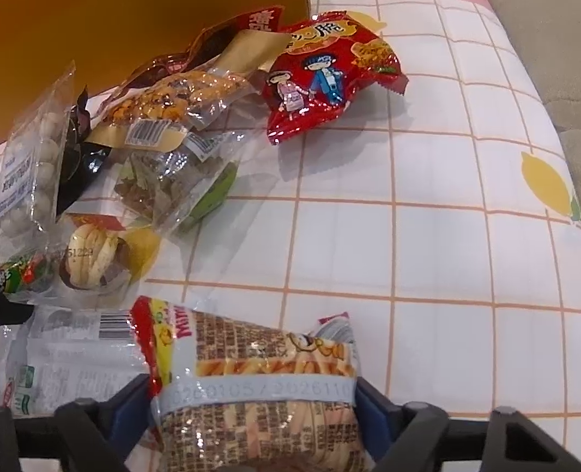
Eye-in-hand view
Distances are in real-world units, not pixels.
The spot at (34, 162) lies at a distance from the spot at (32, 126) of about 35 mm.
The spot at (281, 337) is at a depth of 118 mm.
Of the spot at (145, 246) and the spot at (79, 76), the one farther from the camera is the spot at (79, 76).
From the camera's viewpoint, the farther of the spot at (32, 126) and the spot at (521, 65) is the spot at (521, 65).
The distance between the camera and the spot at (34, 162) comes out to 175 mm.
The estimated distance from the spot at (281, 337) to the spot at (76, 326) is 118 mm.
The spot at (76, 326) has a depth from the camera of 177 mm.
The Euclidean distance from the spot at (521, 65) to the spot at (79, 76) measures 320 mm.
